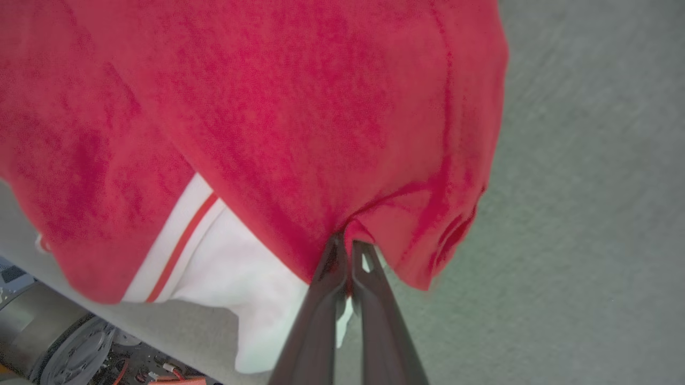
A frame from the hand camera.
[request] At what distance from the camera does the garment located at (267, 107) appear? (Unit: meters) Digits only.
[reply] 0.106
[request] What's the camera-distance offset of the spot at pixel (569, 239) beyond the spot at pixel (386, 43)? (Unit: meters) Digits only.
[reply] 0.028
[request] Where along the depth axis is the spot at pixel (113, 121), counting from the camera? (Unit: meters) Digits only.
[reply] 0.114
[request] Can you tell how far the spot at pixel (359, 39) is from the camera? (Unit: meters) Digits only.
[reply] 0.095
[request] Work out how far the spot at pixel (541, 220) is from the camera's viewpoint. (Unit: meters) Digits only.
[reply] 0.120
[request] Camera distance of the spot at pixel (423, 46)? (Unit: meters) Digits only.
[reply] 0.093
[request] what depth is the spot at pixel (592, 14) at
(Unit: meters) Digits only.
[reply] 0.094
